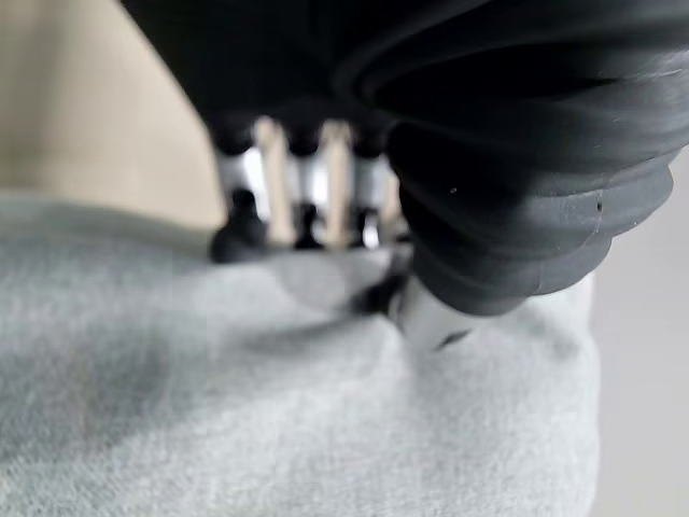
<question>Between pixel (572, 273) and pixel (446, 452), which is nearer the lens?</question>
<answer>pixel (572, 273)</answer>
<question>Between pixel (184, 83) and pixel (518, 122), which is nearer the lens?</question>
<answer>pixel (518, 122)</answer>
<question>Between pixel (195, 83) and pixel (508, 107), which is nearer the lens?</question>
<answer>pixel (508, 107)</answer>
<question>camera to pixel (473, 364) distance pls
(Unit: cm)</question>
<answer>11.0</answer>
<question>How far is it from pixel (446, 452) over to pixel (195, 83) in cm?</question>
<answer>11.6</answer>
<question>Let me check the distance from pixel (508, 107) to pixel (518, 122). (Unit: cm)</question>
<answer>0.3</answer>
